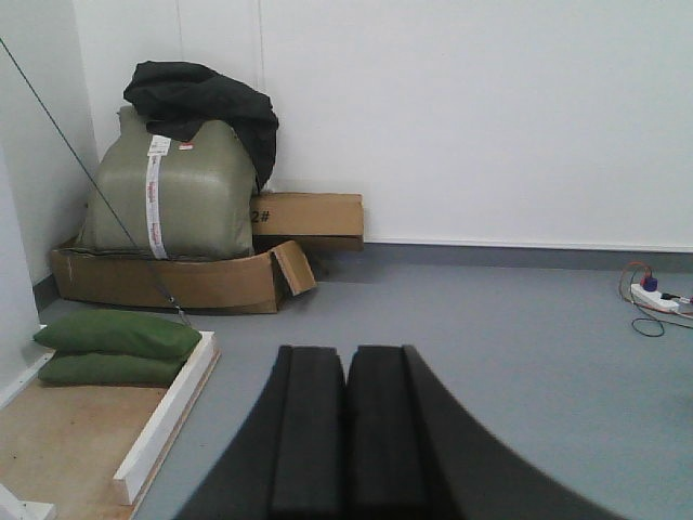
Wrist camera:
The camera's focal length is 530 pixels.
how far away is the cardboard box located at 172,282 from the camera in this shot
[A] 6 ft [B] 11 ft
A

Tell me the distance from the viewpoint to the spot at 214,143.
[A] 7 ft [B] 4 ft
A

Depth reading at the spot at 85,88?
[A] 8 ft [B] 14 ft
A

what is distance of the spot at 633,263 to the camera
[A] 8 ft [B] 4 ft
A

Distance between the spot at 410,479 and the cardboard box located at 172,282 please
[A] 9 ft [B] 7 ft [C] 5 ft [D] 3 ft
B

How far is the spot at 527,226 from the spot at 214,143?
[A] 5 ft [B] 3 ft
A

Judging by depth only, is the spot at 527,226 nearer to the viewer than the spot at 410,479?
[A] No [B] Yes
A

